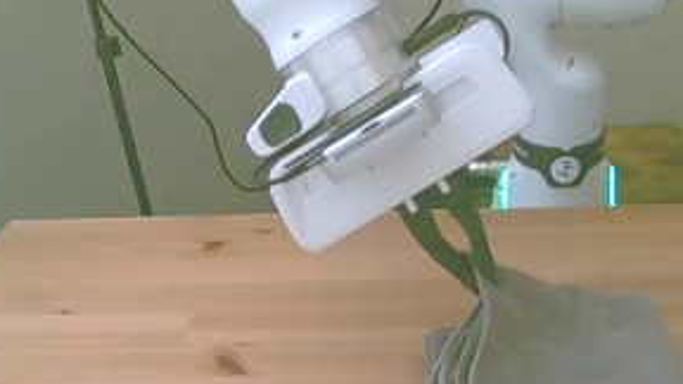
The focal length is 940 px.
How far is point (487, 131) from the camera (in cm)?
66.8
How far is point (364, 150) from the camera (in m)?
0.68
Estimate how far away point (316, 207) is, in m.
0.69
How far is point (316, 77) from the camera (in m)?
0.63
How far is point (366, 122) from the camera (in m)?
0.65
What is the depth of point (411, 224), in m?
0.70
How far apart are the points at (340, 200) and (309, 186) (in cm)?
2.5
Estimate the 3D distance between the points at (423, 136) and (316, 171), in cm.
8.2
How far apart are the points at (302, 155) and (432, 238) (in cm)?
11.5
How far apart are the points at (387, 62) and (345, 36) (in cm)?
3.5
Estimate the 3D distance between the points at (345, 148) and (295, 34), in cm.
9.0
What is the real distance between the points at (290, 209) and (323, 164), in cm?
4.1
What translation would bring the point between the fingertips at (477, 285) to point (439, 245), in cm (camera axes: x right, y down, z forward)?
-3.0, -3.0, -2.1
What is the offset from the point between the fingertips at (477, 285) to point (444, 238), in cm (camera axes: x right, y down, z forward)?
-2.6, -3.6, -2.3
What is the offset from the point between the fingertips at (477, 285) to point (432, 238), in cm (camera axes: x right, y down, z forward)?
-3.5, -3.6, -2.3
